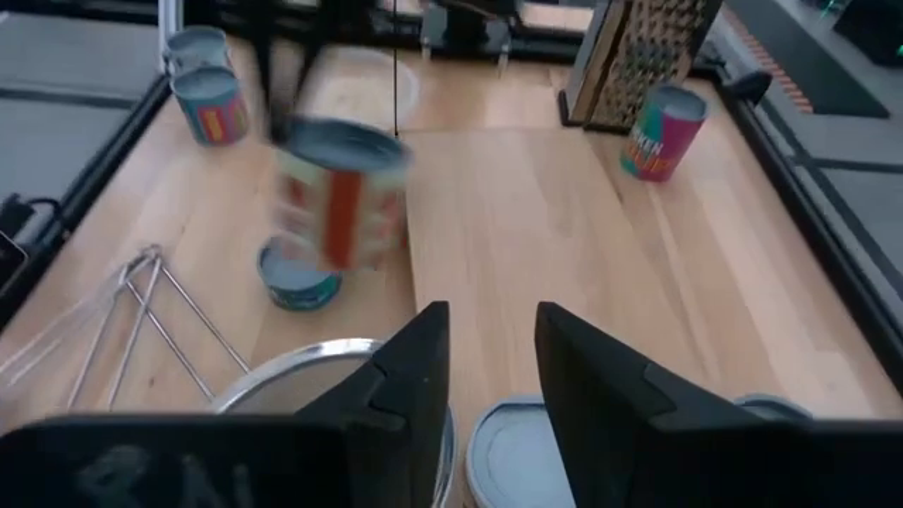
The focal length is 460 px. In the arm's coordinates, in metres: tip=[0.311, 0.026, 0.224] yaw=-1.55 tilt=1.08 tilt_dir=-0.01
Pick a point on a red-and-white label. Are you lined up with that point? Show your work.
Red-and-white label: at (339, 198)
Where the gripper would land if lowered straight down: below the picture
Offset right in the picture: about -0.059 m
Offset up in the picture: about 0.100 m
Picture right, in the arm's axes = (cos(yaw), sin(yaw)) = (cos(-1.55), sin(-1.55)) = (0.021, -1.000)
Picture up, in the arm's axes = (-sin(yaw), cos(yaw)) = (1.000, 0.021)
Move = offset right * picture right + offset up * picture up = -0.059 * (0.021, -1.000) + 0.100 * (1.000, 0.021) = (0.099, 0.061) m
Target = tip + move = (0.311, 0.026) + (0.099, 0.061) = (0.410, 0.087) m
Distance to move = sqrt(0.099^2 + 0.061^2) = 0.116 m
Lined up (within 0.02 m)? 0.116 >= 0.02, so no
